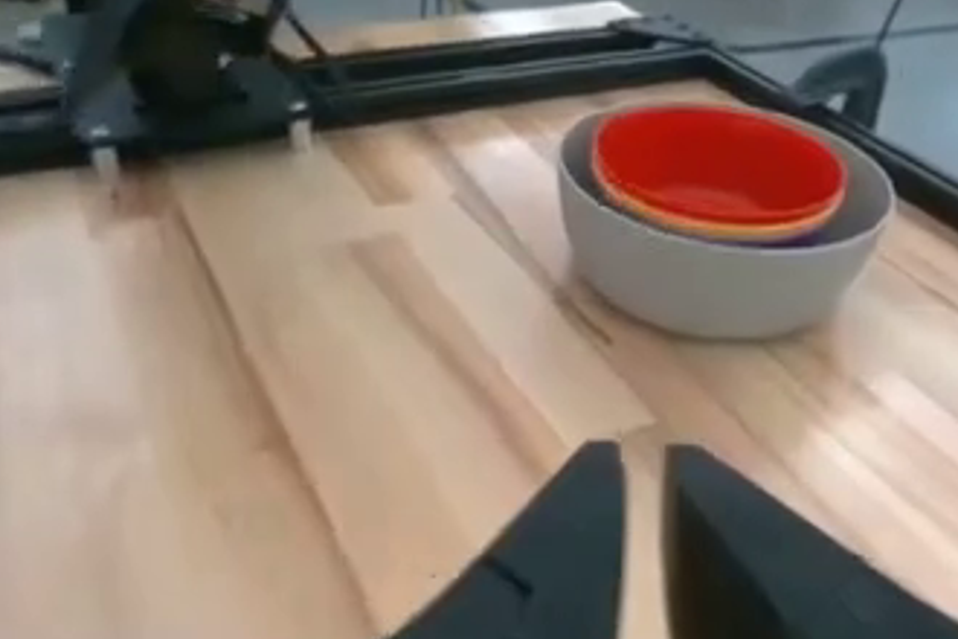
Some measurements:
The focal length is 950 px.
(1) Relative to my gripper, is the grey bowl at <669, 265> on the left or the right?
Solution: Right!
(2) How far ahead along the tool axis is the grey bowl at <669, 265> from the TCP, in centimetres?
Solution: Something like 28.8 centimetres.
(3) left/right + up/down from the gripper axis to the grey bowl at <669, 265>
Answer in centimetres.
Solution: Go 3.3 centimetres to the right and 6.5 centimetres down.
